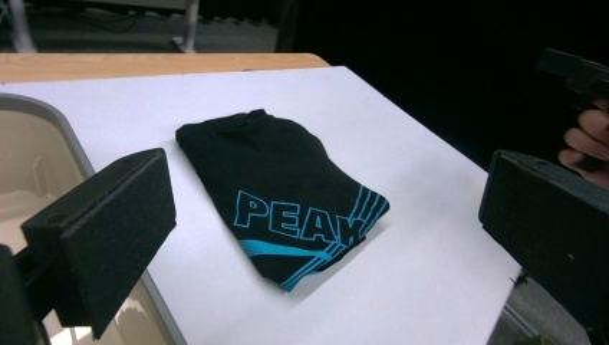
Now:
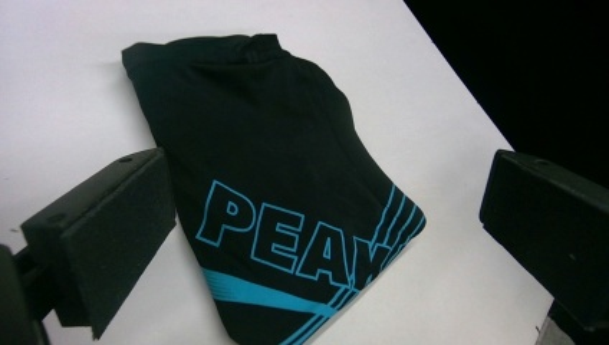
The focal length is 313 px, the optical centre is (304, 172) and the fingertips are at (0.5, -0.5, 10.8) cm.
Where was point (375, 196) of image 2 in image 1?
[348, 192]
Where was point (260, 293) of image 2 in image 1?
[278, 249]
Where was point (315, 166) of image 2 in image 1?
[302, 178]
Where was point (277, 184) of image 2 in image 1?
[279, 190]
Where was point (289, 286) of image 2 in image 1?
[296, 244]
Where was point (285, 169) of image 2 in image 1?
[283, 182]
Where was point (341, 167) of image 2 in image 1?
[320, 178]
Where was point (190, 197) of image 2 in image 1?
[226, 202]
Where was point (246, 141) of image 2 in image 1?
[255, 169]
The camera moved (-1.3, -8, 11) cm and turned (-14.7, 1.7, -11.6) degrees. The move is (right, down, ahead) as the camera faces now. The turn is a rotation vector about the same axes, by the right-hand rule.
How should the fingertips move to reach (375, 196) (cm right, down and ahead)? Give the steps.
Match in image 1: (348, 192)
Lens distortion: small
Corrected for the turn = (348, 192) rotated by (14.7, -1.7, 11.6) degrees = (342, 119)
Parallax in y = 119 − 196 = -77 px
Pixels from centre = 119 − 172 = -53 px
Depth = (focal length × move down − pixels from centre × move ahead) ÷ parallax = (313 × (-8) − (-53) × 11) ÷ (-77) = (-2504 − (-583)) ÷ (-77) = -1921 ÷ (-77) = 24.9 cm
Right of the camera = (x − centre x) × depth ÷ focal length = (375 − 304) × 24.9 ÷ 313 = 5.6 cm
Down from the camera = (y − centre y) × depth ÷ focal length = (196 − 172) × 24.9 ÷ 313 = 1.9 cm
From the fingertips = (right, down, depth) − fingertips = (5.6, 1.9, 24.9) − (0.5, -0.5, 10.8) = (5.1, 2.4, 14.1) cm
If I closed now, would that point be between the fingertips? no
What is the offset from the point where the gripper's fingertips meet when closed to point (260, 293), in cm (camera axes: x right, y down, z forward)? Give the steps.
Match in image 1: (278, 249)
Lens distortion: small
Corrected for the turn = (278, 249) rotated by (14.7, -1.7, 11.6) degrees = (263, 160)
Parallax in y = 160 − 293 = -133 px
Pixels from centre = 160 − 172 = -12 px
Depth = (focal length × move down − pixels from centre × move ahead) ÷ parallax = (313 × (-8) − (-12) × 11) ÷ (-133) = (-2504 − (-132)) ÷ (-133) = -2372 ÷ (-133) = 17.8 cm
Right of the camera = (x − centre x) × depth ÷ focal length = (260 − 304) × 17.8 ÷ 313 = -2.5 cm
Down from the camera = (y − centre y) × depth ÷ focal length = (293 − 172) × 17.8 ÷ 313 = 6.9 cm
From the fingertips = (right, down, depth) − fingertips = (-2.5, 6.9, 17.8) − (0.5, -0.5, 10.8) = (-3.0, 7.4, 7.0) cm
If I closed now, would that point be between the fingertips? no
